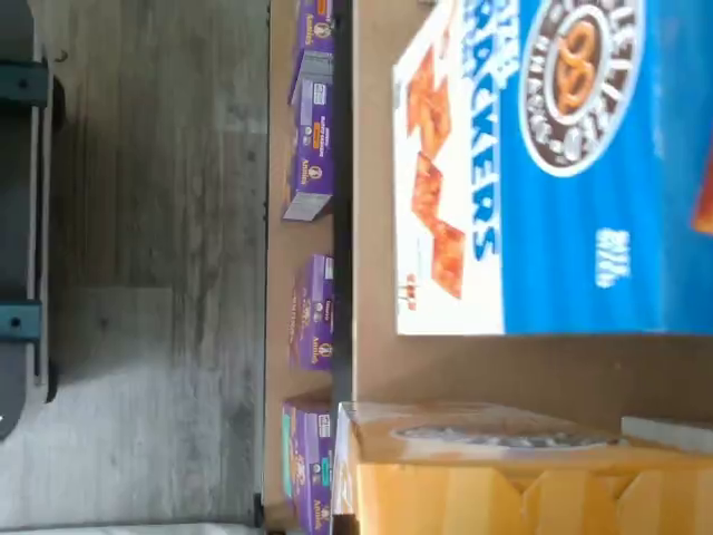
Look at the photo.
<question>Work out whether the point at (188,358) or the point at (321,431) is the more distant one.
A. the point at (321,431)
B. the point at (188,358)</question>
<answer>B. the point at (188,358)</answer>
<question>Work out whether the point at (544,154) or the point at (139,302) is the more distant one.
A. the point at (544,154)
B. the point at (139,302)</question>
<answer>B. the point at (139,302)</answer>
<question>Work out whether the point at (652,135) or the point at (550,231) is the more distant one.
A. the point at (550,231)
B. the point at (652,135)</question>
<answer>A. the point at (550,231)</answer>
